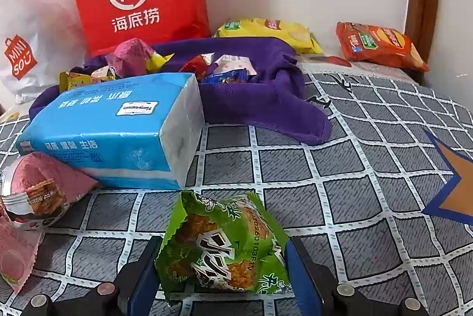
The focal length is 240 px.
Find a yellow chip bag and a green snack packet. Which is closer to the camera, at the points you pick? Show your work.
Yellow chip bag: at (294, 34), depth ≈ 35.3 cm
Green snack packet: at (226, 243), depth ≈ 10.5 cm
Compare the depths: 10.5 < 35.3
Closer: green snack packet
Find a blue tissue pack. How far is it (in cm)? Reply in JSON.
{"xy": [133, 131], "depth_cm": 13.3}
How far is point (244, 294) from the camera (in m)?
0.116
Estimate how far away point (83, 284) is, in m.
0.122
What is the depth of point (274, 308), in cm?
10.6
